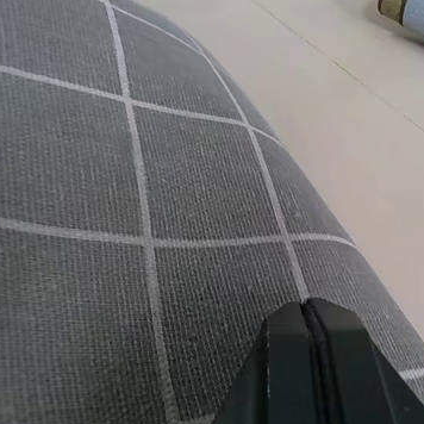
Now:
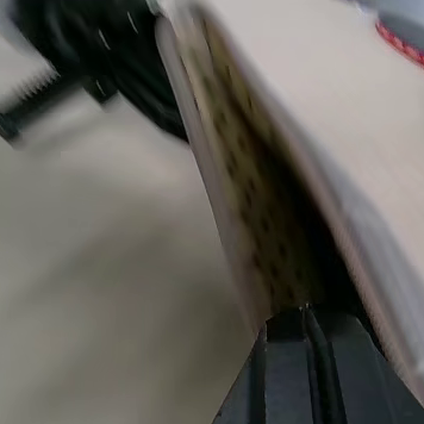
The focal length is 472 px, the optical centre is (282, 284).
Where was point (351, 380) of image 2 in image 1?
on the gripper
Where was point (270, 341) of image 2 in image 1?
on the gripper
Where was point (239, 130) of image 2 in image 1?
out of view
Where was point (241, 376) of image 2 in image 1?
on the gripper
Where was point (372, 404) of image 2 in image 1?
on the gripper
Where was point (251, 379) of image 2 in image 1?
on the gripper
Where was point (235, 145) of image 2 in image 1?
out of view
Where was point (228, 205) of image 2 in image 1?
out of view
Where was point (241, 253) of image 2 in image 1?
out of view
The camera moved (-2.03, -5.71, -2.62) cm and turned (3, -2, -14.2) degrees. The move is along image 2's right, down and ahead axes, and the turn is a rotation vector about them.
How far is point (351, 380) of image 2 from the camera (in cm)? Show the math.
Match in image 1: it moves with the camera, so can't triangulate
Depth: about 6.7 cm
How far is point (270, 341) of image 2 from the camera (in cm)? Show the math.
Match in image 1: it moves with the camera, so can't triangulate
Depth: about 7.5 cm
